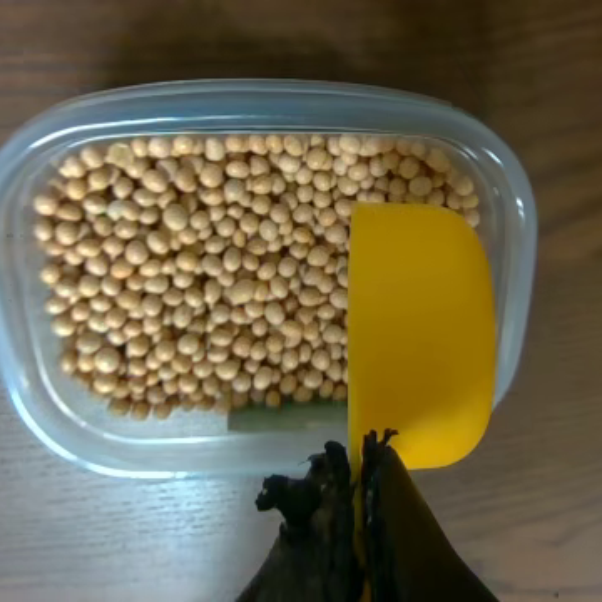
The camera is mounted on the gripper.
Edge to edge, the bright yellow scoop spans 0.032 m.
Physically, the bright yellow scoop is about 0.059 m in length.
